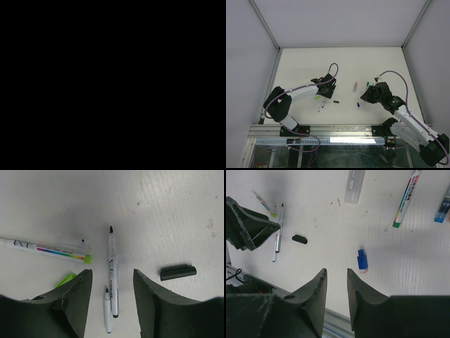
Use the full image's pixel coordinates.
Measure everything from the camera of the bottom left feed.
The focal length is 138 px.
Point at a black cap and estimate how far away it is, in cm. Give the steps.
Location: (178, 271)
Endpoints: (160, 274), (194, 267)
Apparent size = √((194 - 160)² + (274 - 267)²) = 35 px
Physical size ≈ 4.1 cm
Distance from the camera = focal length · physical size / apparent size = 138 · 4.1 / 35 = 16.2 cm
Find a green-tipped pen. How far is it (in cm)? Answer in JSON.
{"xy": [49, 250], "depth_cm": 16.1}
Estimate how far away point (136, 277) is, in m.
0.12
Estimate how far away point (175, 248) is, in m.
0.16
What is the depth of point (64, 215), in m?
0.15
